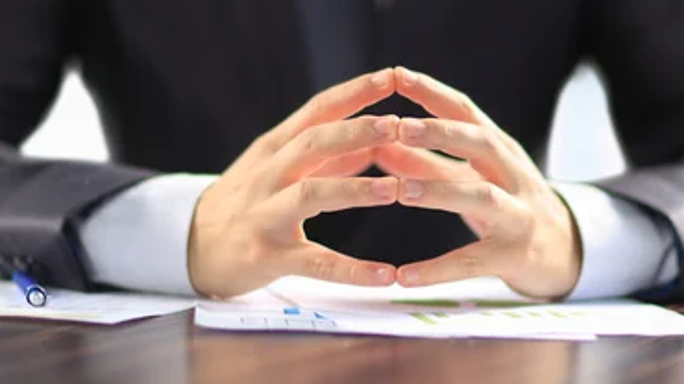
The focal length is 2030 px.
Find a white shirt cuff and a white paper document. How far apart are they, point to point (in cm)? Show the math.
White shirt cuff: at (145, 235), depth: about 125.5 cm
White paper document: at (437, 314), depth: about 119.5 cm
Gap in the image plane: about 18.3 cm
Depth gap = 125.5 - 119.5 = 6.0 cm
Distance = sqrt(gap in the image plane^2 + depth gap^2) = sqrt(18.3^2 + 6.0^2) = 19.3 cm
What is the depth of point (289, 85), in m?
1.520
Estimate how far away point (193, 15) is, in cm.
152.9
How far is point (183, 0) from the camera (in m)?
1.531
